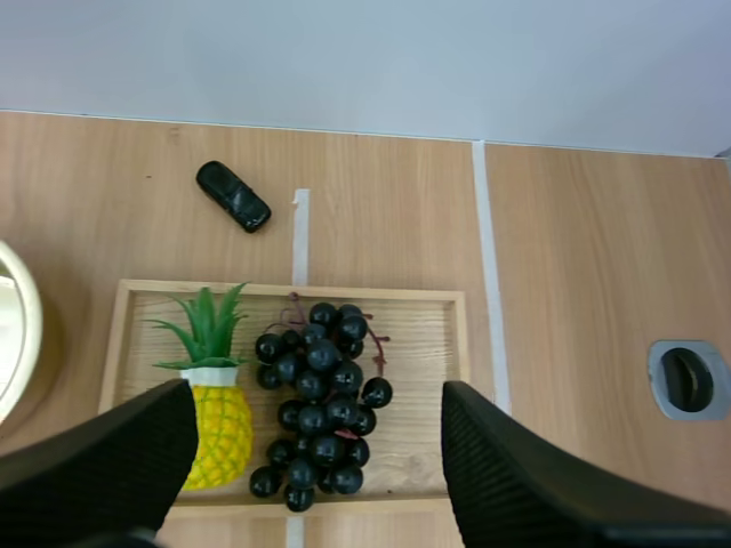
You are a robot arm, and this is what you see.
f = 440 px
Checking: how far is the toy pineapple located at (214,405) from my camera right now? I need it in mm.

About 272mm from the camera.

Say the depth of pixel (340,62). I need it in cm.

That's 32.0cm.

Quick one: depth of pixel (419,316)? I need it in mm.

359mm from the camera.

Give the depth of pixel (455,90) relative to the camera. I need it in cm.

The camera is 35.3cm from pixel (455,90).

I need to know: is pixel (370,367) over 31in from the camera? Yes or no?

No.

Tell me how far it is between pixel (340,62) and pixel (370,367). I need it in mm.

Estimated: 228mm.

